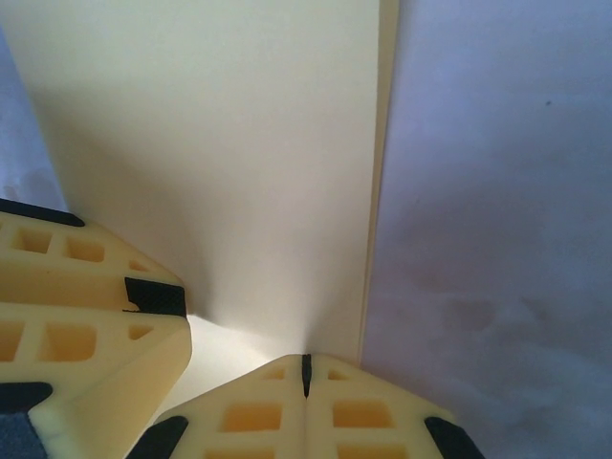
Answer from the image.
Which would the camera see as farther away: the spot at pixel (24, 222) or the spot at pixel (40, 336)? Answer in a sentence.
For the spot at pixel (24, 222) versus the spot at pixel (40, 336), the deeper object is the spot at pixel (24, 222).
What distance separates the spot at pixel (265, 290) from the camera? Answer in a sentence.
The spot at pixel (265, 290) sits 9.4 centimeters from the camera.
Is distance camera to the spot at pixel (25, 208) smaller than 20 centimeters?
Yep
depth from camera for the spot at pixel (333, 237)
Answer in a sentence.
The distance between the lens and the spot at pixel (333, 237) is 8.0 centimeters.
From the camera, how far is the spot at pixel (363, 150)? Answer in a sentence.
From the lens, the spot at pixel (363, 150) is about 7.2 centimeters away.
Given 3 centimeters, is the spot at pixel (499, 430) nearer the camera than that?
Nope
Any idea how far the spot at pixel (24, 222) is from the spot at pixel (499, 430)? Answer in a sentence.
A string stretched from the spot at pixel (24, 222) to the spot at pixel (499, 430) would measure 12.3 centimeters.
